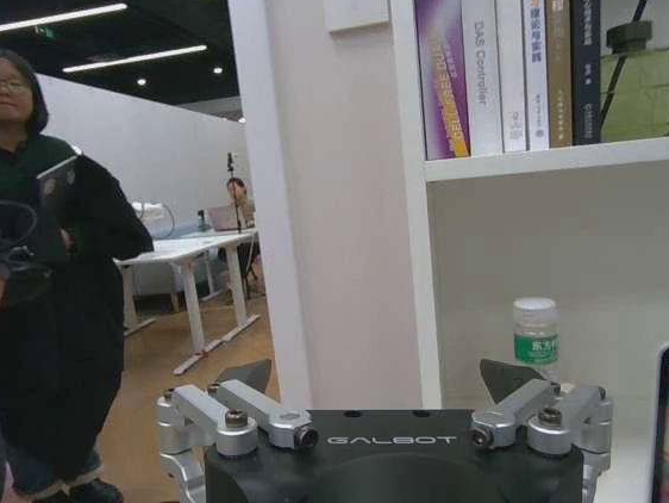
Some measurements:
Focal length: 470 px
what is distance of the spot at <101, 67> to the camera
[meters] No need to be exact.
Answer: The spot at <101, 67> sits about 5.77m away.
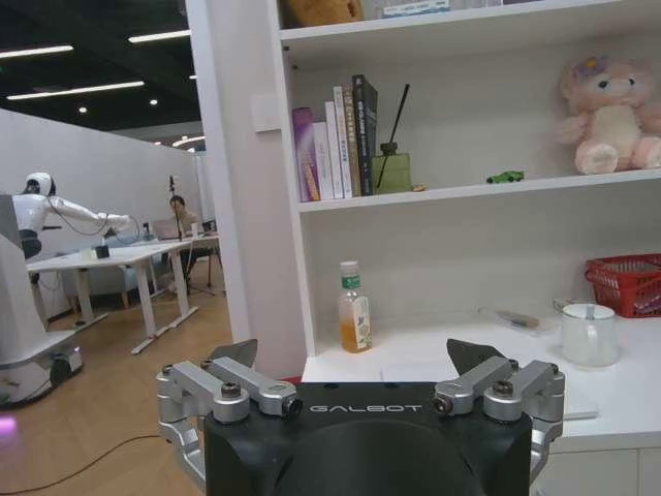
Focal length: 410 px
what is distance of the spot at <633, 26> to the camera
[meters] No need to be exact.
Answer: The spot at <633, 26> sits about 0.92m away.
